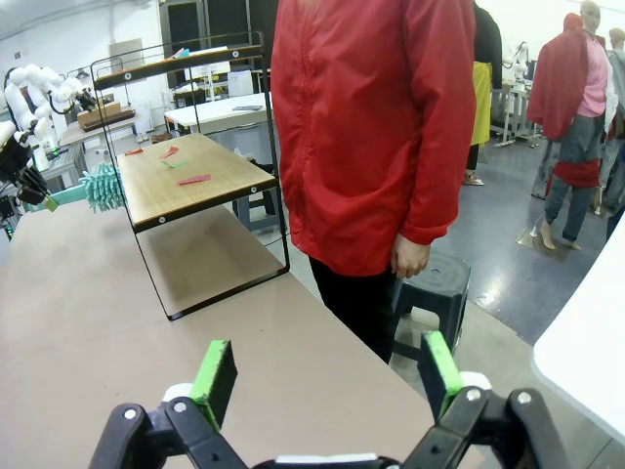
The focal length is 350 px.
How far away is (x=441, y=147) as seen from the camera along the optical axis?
0.51 m

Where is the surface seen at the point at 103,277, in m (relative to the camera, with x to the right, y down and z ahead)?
(-0.395, 0.064, 0.582)

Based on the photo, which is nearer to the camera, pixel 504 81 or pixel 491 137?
pixel 504 81

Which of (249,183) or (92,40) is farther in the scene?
(92,40)

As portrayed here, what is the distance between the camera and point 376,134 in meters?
0.56

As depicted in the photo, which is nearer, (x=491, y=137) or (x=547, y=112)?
(x=547, y=112)

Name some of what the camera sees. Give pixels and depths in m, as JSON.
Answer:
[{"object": "black stool", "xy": [431, 282], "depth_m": 1.216}, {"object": "shelf", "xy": [186, 181], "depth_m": 0.501}]

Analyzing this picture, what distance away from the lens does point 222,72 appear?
4.97m

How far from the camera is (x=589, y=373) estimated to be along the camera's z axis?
33.5cm

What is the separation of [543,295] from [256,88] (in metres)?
4.92

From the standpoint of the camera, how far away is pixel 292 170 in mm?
710

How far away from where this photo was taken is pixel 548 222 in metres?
1.98

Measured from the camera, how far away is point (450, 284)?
3.931 feet

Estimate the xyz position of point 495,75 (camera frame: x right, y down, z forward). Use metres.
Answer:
(1.548, -1.416, 2.460)

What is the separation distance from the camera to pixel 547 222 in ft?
6.52

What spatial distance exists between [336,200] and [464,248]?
1.74 metres

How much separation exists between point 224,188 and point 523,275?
195.1 cm

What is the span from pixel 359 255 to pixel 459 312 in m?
0.75
